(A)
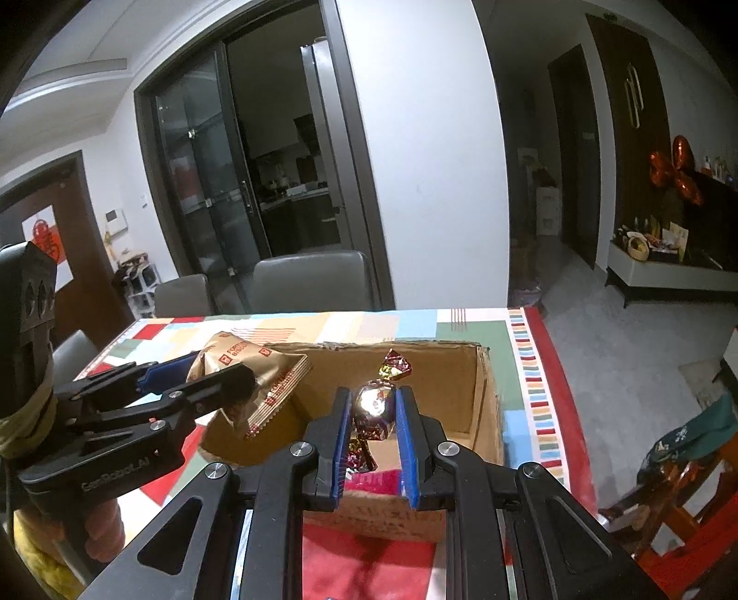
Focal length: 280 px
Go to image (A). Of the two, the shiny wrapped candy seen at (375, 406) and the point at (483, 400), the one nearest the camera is the shiny wrapped candy seen at (375, 406).
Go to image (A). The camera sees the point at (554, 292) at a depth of 185.5 cm.
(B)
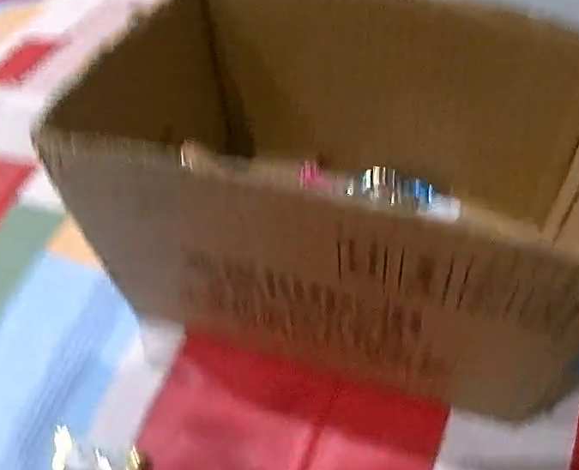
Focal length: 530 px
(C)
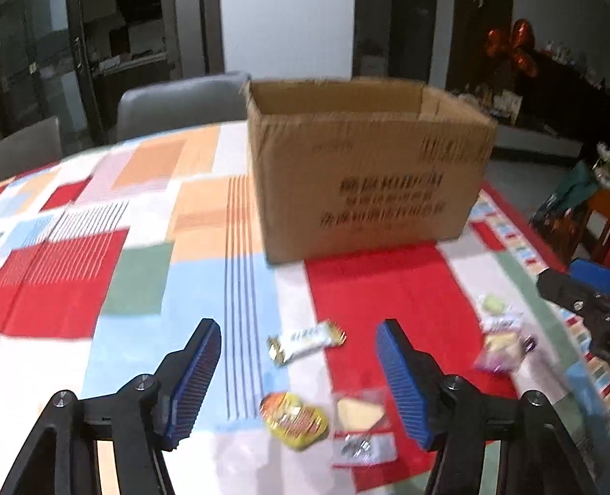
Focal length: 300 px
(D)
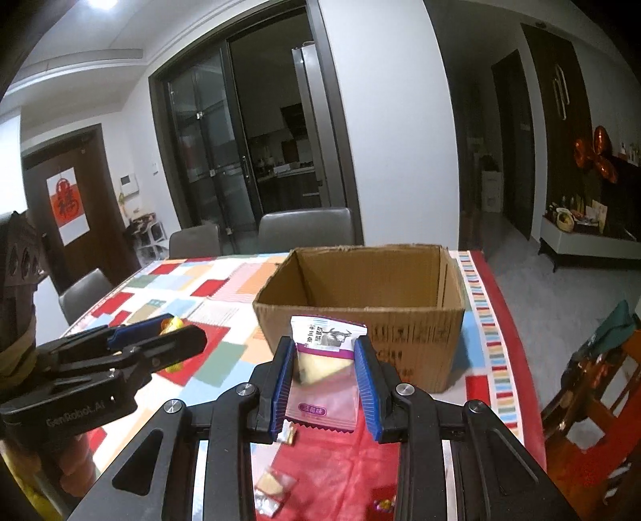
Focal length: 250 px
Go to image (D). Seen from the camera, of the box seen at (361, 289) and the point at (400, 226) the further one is the point at (400, 226).
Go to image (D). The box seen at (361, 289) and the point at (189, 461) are 36.0 cm apart.
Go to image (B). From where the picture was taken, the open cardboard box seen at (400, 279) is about 17.7 cm away.
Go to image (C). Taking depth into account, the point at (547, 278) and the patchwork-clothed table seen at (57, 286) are 46.6 cm apart.
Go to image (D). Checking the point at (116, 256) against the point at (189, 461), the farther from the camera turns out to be the point at (116, 256).
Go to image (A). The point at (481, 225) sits 118.2 cm from the camera.
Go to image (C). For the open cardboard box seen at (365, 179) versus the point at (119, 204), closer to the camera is the open cardboard box seen at (365, 179).
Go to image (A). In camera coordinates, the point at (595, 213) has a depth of 186.7 cm.
